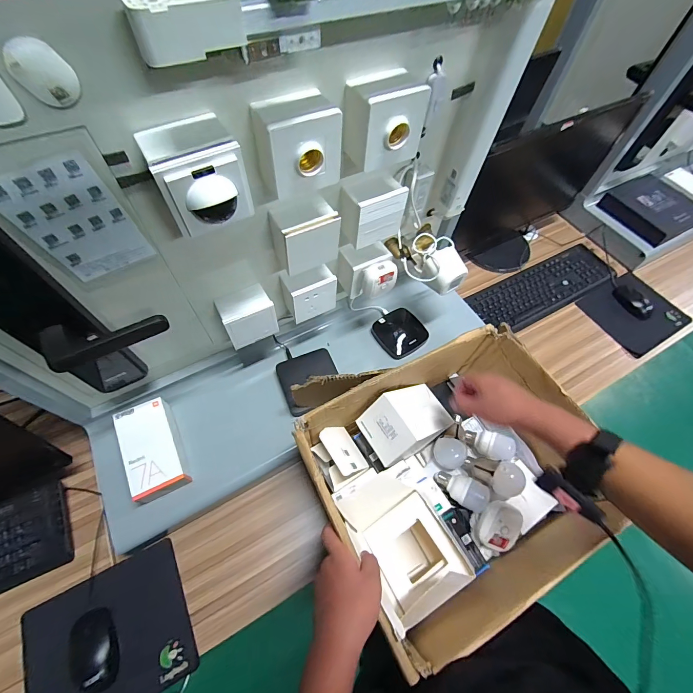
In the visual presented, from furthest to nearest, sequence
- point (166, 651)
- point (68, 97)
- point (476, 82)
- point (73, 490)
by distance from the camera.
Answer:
point (73, 490) > point (166, 651) > point (476, 82) > point (68, 97)

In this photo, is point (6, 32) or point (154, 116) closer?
point (6, 32)

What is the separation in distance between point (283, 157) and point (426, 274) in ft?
1.220

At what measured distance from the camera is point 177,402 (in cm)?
65.3

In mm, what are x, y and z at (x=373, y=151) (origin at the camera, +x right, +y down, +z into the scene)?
(35, -246, 433)

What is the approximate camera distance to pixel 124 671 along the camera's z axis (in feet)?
1.736

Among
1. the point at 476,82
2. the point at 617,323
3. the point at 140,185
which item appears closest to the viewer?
the point at 140,185

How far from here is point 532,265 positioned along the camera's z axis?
97.6 cm

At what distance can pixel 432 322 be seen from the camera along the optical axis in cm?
77.8

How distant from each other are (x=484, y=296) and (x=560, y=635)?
0.694 m

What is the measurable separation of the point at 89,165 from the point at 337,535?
1.604 feet

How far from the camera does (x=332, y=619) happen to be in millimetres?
354

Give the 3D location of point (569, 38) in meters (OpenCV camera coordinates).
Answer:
(0.634, -0.878, 0.974)

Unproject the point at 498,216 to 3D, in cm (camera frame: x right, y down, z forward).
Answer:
(44.8, -38.3, 100.5)

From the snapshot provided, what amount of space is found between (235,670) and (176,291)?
1392 mm

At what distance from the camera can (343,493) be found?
569mm

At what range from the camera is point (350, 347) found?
774 mm

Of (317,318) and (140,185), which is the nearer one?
(140,185)

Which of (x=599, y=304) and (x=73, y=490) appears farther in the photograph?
(x=599, y=304)

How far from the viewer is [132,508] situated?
1.951 ft

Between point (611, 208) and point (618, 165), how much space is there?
12.9cm

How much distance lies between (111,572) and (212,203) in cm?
64.1

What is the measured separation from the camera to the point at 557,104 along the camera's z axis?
1.087 metres
